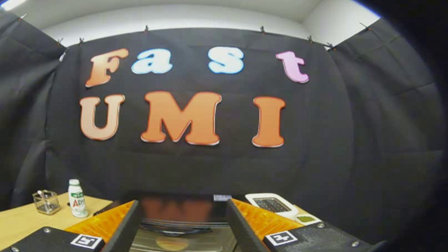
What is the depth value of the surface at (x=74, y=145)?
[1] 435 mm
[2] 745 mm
[2]
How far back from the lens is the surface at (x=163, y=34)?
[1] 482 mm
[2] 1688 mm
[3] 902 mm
[3]
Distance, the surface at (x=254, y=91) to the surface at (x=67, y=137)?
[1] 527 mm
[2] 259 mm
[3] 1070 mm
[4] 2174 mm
[3]
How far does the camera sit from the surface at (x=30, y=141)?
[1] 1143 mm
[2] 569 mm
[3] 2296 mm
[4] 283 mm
[2]
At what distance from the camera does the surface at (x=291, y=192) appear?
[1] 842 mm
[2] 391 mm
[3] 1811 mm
[1]
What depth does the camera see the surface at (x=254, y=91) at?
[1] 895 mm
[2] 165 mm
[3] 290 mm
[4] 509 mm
[1]
